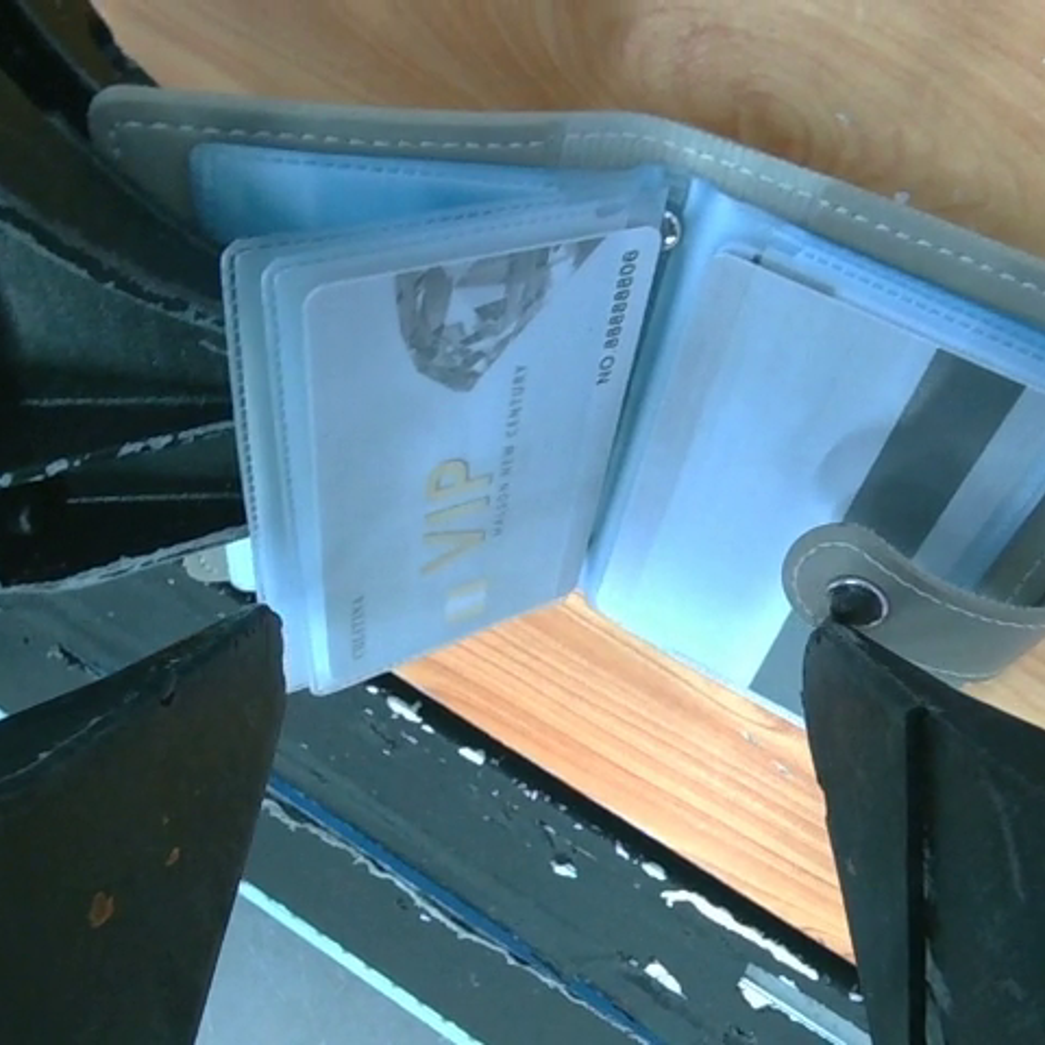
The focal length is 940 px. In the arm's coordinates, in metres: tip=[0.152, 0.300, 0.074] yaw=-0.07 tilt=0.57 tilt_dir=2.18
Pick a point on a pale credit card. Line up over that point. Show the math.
Pale credit card: pixel (469, 353)
Spot straight below the gripper: (612, 544)
Error right in the image ≈ -0.008 m
Error up in the image ≈ 0.046 m
Image right, in the arm's axes = (cos(yaw), sin(yaw)) = (cos(-0.07), sin(-0.07)) = (0.998, -0.070)
Image up, in the arm's axes = (-sin(yaw), cos(yaw)) = (0.070, 0.998)
Move = error right × image right + error up × image up = -0.008 × (0.998, -0.070) + 0.046 × (0.070, 0.998) = (-0.005, 0.046) m
New position = tip + move = (0.152, 0.300) + (-0.005, 0.046) = (0.147, 0.346) m
Length of the move = √((-0.005)² + 0.046²) = 0.046 m
Lined up before moving (within 0.02 m)? 0.046 ≥ 0.02, so no
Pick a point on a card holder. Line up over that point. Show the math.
Card holder: pixel (1039, 364)
Spot straight below the gripper: (612, 544)
Error right in the image ≈ 0.065 m
Error up in the image ≈ 0.045 m
Image right, in the arm's axes = (cos(yaw), sin(yaw)) = (cos(-0.07), sin(-0.07)) = (0.998, -0.070)
Image up, in the arm's axes = (-sin(yaw), cos(yaw)) = (0.070, 0.998)
Move = error right × image right + error up × image up = 0.065 × (0.998, -0.070) + 0.045 × (0.070, 0.998) = (0.068, 0.040) m
New position = tip + move = (0.152, 0.300) + (0.068, 0.040) = (0.220, 0.340) m
Length of the move = √(0.068² + 0.040²) = 0.079 m
Lined up before moving (within 0.02 m)? 0.079 ≥ 0.02, so no
